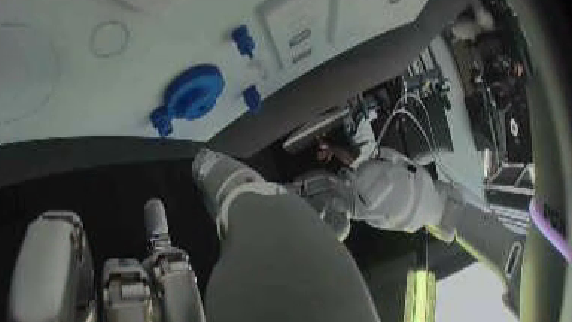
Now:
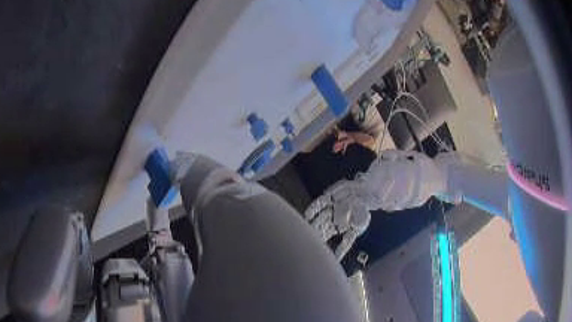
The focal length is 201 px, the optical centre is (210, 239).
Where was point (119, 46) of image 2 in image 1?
out of view
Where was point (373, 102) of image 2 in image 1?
[368, 116]
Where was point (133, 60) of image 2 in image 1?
out of view
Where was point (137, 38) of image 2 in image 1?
out of view
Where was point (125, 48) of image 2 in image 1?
out of view
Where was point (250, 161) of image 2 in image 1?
[176, 89]
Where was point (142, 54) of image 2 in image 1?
out of view
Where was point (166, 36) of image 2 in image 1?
out of view
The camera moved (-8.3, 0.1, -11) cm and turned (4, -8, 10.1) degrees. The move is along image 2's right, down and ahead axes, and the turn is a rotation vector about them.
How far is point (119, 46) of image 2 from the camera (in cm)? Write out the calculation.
In image 1: out of view, so can't triangulate
Estimated depth ≈ 5.5 cm
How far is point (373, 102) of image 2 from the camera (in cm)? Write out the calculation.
In image 1: (368, 116)
Lens distortion: too large to triangulate
Estimated depth ≈ 95.5 cm
